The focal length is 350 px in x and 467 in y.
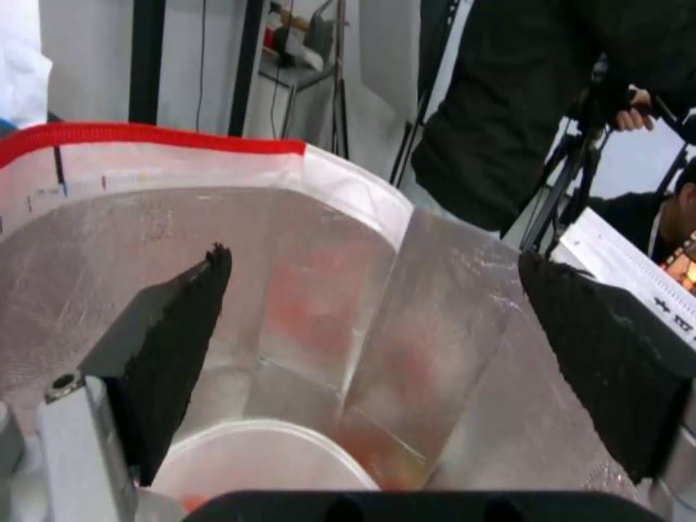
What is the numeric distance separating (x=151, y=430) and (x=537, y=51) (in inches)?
36.46

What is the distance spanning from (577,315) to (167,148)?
8.24 inches

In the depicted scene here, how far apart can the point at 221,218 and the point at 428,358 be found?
0.18 m

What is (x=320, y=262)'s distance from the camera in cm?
29.0

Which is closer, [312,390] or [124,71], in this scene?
[312,390]

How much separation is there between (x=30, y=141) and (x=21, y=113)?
0.50 m

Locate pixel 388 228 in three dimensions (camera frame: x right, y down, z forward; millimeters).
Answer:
(29, -18, 263)

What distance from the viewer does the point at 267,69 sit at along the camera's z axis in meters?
1.59

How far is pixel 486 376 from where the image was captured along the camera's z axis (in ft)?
0.91

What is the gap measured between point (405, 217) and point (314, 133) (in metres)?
2.26

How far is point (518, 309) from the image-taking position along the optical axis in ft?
0.84

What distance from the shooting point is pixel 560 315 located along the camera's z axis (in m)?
0.11

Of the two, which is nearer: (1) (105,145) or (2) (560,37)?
(1) (105,145)

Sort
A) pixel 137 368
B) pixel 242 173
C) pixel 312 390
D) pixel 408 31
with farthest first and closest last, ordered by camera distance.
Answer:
pixel 408 31
pixel 312 390
pixel 242 173
pixel 137 368

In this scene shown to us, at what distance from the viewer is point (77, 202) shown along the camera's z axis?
0.18 metres

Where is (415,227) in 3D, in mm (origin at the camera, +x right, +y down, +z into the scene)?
(48, -19, 258)

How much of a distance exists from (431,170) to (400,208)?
72.8cm

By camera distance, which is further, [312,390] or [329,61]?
[329,61]

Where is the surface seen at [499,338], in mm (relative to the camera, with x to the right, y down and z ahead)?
(113, 44, 266)

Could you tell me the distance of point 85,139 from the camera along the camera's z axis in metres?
0.17

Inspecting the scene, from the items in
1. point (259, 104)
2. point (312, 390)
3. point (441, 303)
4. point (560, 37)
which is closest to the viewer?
point (441, 303)

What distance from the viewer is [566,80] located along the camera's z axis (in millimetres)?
809

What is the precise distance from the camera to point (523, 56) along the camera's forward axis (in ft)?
2.61
